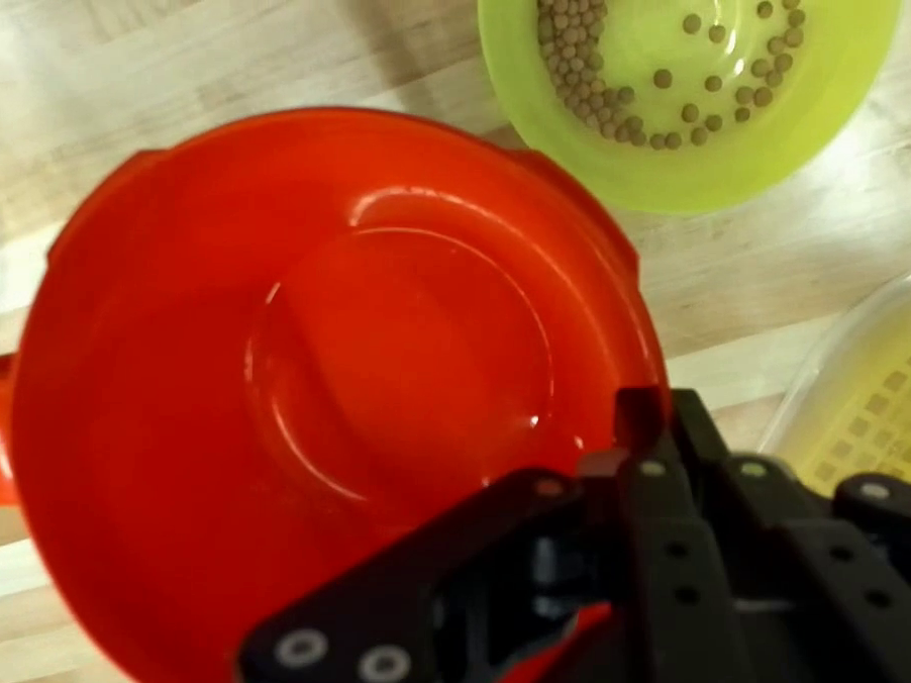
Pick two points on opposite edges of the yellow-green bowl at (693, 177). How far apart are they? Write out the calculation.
Real size ≈ 10.8 cm
Opposite edges: (502, 107), (858, 107)
Size in the image = 858 - 502 = 356 px
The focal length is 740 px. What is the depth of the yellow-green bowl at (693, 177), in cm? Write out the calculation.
Distance = focal length × real size / size in the image = 740 × 10.8 / 356 = 22.4 cm
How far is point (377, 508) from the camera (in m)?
0.224
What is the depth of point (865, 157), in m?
0.263
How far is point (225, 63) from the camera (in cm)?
27.7
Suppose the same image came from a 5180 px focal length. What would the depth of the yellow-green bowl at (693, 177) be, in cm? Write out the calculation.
Distance = focal length × real size / size in the image = 5180 × 10.8 / 356 = 157.1 cm
